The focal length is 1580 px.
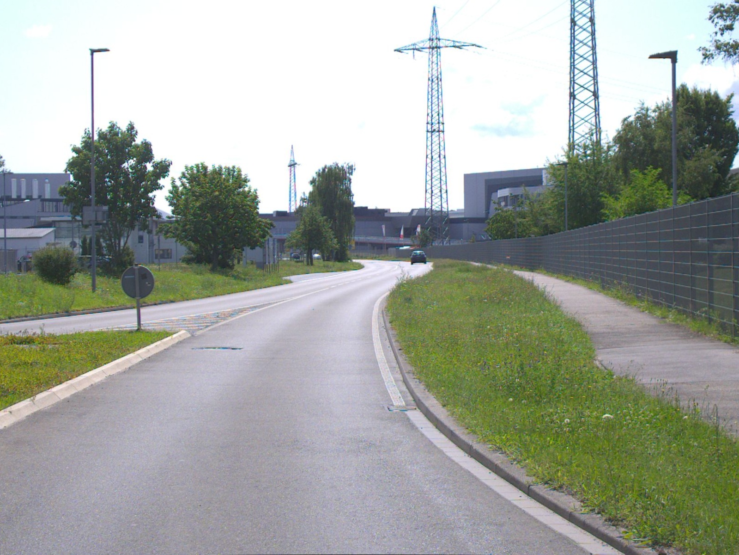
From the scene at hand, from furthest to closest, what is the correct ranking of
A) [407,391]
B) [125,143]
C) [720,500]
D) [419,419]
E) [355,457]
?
[125,143] → [407,391] → [419,419] → [355,457] → [720,500]

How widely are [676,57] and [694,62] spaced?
0.37m

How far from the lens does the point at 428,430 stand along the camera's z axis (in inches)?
544

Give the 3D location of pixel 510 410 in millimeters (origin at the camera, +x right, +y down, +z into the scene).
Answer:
(1183, 1110, 13343)

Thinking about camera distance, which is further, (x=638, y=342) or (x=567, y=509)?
(x=638, y=342)

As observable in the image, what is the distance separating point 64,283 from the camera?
46382 millimetres

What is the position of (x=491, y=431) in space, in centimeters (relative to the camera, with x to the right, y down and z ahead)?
(96, 121, 1248)

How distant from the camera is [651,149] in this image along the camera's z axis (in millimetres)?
79592

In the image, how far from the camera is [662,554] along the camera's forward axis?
299 inches

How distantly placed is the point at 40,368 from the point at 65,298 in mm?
22789

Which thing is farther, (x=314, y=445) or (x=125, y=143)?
(x=125, y=143)

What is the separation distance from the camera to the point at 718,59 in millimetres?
26776

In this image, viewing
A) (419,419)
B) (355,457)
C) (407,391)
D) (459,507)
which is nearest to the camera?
(459,507)

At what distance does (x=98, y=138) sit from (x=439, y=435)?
178 ft

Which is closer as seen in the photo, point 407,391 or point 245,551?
point 245,551

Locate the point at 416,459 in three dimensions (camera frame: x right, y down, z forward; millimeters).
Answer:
(350, 1352, 11834)

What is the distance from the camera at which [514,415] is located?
42.4ft

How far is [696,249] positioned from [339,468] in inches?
715

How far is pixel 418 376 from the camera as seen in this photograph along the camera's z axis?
1862 centimetres

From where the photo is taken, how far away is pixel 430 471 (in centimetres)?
1121

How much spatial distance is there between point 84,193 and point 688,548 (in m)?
60.7

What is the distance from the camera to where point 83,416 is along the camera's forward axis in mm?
14726

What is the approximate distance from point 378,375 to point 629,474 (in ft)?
32.7
